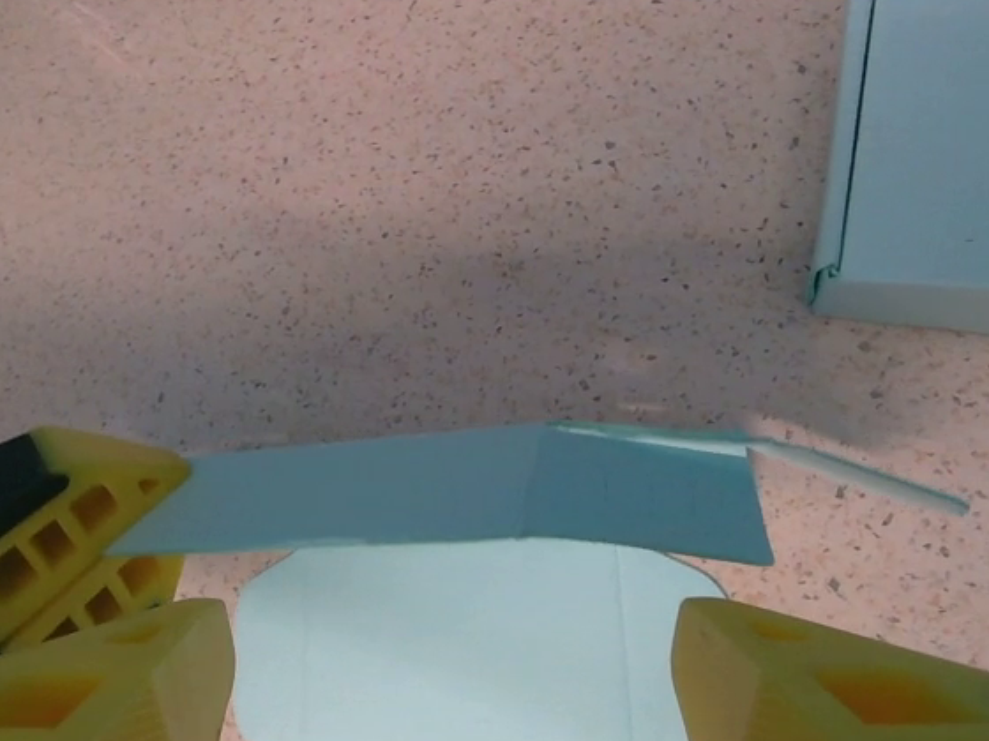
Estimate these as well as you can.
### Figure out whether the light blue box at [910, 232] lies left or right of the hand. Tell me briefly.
I'm going with right.

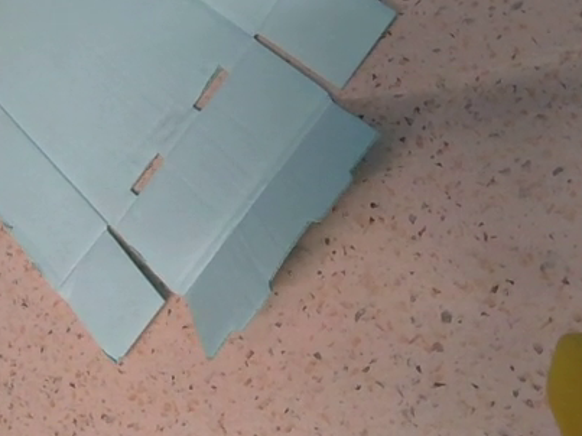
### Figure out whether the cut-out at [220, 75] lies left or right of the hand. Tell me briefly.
I'm going with left.

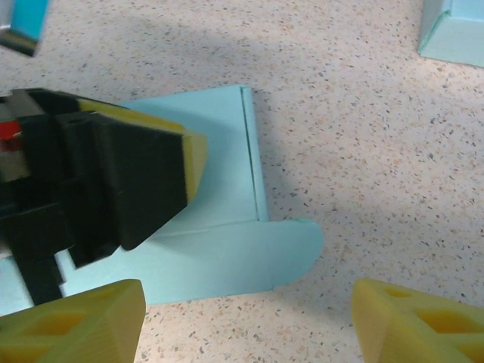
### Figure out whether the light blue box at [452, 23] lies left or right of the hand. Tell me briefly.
I'm going with right.

